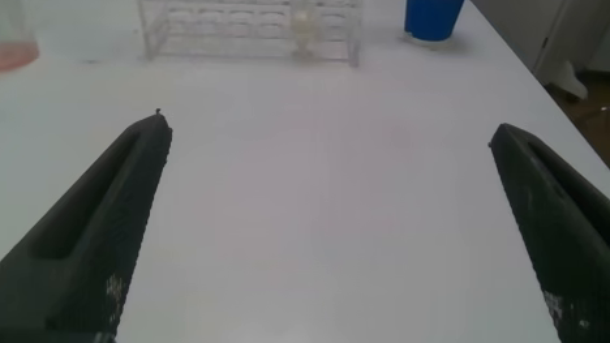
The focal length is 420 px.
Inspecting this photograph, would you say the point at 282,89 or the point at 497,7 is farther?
the point at 497,7

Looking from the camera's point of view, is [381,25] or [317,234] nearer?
[317,234]

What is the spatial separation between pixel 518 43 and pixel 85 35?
1551 mm

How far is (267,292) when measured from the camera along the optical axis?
26.6 cm

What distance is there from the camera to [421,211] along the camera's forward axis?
320 millimetres

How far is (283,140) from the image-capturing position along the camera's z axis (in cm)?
37.3

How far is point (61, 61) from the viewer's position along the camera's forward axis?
45.7 cm

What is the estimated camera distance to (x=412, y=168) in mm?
353

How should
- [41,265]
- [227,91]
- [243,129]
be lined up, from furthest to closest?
[227,91], [243,129], [41,265]

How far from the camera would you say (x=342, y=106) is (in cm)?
41.6

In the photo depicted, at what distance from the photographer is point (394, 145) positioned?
0.375 metres

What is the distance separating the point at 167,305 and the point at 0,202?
0.160 m

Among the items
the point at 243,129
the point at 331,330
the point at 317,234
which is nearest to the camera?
the point at 331,330

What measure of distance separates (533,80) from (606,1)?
5.027 ft

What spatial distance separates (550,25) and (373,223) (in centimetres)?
155.6

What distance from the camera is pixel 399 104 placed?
1.377ft

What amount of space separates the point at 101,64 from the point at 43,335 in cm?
45.8

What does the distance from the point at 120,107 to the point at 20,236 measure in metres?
0.157

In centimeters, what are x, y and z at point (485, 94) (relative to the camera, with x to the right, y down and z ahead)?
(18.8, -8.1, 44.1)

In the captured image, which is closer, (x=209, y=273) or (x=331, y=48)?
(x=209, y=273)

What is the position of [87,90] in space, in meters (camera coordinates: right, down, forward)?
(-0.219, -0.082, 0.418)

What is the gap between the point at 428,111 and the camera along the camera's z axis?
1.357ft

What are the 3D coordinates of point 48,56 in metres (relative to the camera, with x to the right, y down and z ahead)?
(-0.291, -0.130, 0.466)
